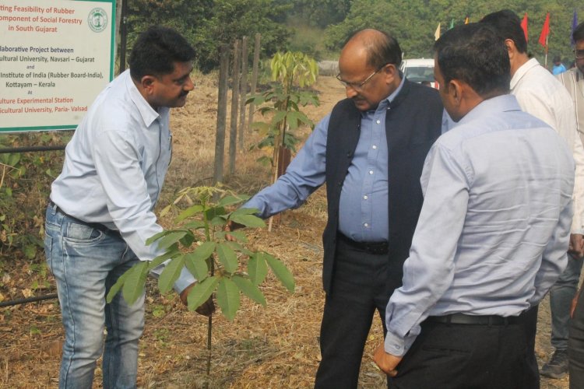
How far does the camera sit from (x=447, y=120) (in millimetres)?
3207

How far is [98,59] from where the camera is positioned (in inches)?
175

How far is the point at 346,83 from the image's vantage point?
3.15 metres

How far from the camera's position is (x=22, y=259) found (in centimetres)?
532

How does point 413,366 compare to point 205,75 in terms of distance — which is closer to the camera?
point 413,366

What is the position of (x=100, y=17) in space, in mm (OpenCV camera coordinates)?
(-1126, -1044, 4406)

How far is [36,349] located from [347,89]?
8.47 ft

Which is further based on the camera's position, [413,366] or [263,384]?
[263,384]

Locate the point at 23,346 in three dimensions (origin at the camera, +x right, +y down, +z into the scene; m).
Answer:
(-1.61, 0.91, 4.49)

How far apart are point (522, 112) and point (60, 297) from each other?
2054 millimetres

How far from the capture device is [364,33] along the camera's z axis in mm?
3164

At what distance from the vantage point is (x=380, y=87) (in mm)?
3145

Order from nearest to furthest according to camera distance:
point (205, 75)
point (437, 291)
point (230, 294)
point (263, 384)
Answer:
point (437, 291), point (230, 294), point (263, 384), point (205, 75)

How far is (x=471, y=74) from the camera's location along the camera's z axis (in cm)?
236

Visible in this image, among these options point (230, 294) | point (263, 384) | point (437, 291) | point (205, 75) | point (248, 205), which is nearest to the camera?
point (437, 291)

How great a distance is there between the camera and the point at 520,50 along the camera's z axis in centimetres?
368

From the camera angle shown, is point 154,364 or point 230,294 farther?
point 154,364

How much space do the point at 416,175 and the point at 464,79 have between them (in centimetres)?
77

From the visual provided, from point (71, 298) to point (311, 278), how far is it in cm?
291

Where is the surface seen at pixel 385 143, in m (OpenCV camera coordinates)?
(0.40, -0.22, 3.15)

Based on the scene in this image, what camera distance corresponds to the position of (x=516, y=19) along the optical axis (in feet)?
12.0

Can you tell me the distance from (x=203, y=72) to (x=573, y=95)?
54.1 ft

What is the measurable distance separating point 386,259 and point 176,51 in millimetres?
1217
